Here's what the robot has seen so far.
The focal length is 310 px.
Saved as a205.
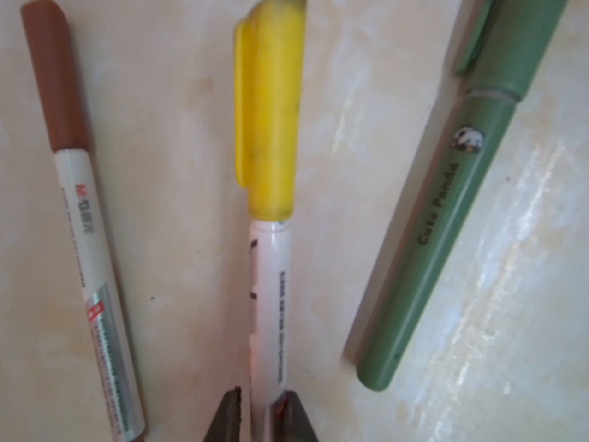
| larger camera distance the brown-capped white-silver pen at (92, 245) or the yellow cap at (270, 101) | The brown-capped white-silver pen. |
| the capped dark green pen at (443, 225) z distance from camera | 9 cm. |
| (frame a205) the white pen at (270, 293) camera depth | 8 cm. |
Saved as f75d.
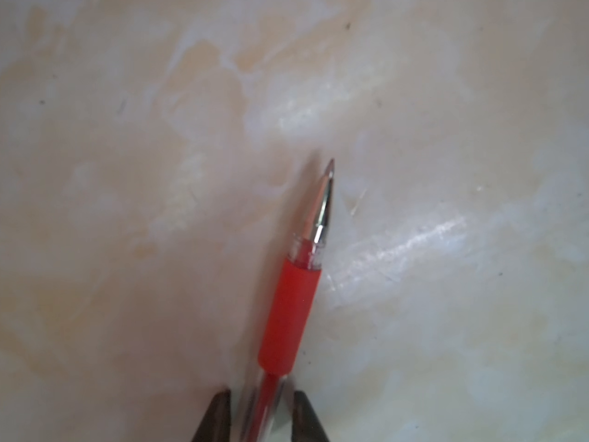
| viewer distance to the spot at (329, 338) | 10 cm. |
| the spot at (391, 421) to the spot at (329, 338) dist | 4 cm. |
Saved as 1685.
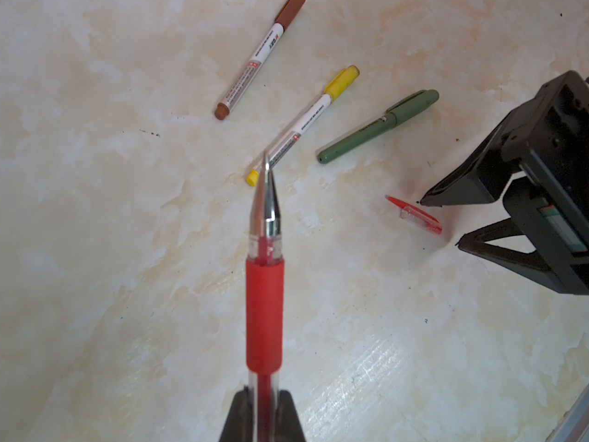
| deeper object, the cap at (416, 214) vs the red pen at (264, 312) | The cap. |
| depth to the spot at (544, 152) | 16 cm. |
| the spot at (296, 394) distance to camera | 21 cm. |
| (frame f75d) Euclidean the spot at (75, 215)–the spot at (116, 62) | 4 cm. |
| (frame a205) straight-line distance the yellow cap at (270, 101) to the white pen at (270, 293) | 4 cm. |
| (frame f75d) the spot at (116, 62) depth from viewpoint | 7 cm. |
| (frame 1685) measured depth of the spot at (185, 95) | 24 cm. |
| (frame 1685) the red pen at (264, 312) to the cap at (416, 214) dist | 23 cm. |
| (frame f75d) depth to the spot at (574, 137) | 9 cm. |
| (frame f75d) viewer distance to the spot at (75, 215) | 7 cm. |
